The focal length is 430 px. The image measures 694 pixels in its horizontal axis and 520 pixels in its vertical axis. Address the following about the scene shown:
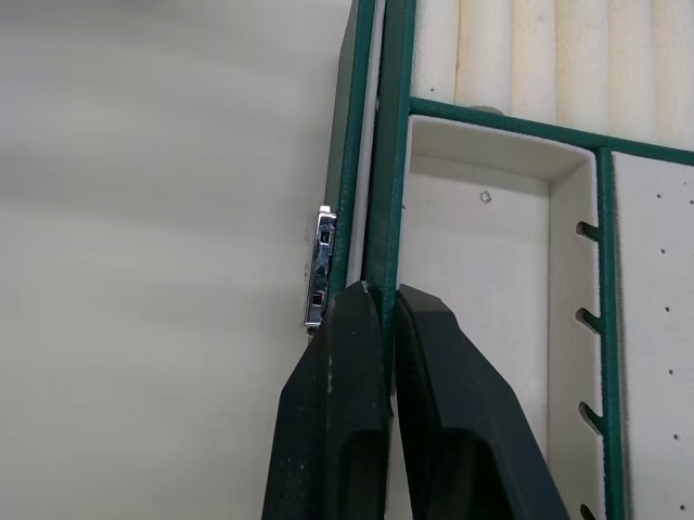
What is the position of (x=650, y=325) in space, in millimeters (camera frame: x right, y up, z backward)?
(77, -16, -107)

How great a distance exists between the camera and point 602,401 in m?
0.102

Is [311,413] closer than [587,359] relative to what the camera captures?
Yes

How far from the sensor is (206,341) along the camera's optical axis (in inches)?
5.80

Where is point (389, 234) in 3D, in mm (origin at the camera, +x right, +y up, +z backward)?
(10, 6, -93)

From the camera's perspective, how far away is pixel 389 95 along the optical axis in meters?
0.106

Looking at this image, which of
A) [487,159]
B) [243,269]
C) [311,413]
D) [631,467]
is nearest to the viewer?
[311,413]

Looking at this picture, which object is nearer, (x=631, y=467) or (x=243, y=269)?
(x=631, y=467)

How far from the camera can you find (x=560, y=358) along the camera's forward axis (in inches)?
4.59

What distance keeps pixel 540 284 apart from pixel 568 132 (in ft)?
0.140

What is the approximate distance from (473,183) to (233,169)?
0.287 ft

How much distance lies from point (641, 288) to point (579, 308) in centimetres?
1.5

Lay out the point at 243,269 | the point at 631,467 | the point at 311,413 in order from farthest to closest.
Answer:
the point at 243,269 → the point at 631,467 → the point at 311,413

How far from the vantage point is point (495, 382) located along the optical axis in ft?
0.223

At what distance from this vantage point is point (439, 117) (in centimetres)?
10.7

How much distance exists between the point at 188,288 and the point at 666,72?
0.167 metres

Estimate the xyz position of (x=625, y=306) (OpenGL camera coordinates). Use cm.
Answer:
(7.0, -1.1, -10.6)

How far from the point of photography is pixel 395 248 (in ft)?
0.304

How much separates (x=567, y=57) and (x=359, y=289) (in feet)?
0.312

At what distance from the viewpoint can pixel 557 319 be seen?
0.391 feet

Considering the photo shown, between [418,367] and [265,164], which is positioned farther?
[265,164]

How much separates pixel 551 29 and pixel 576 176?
44mm

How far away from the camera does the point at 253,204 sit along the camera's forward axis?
0.159 metres
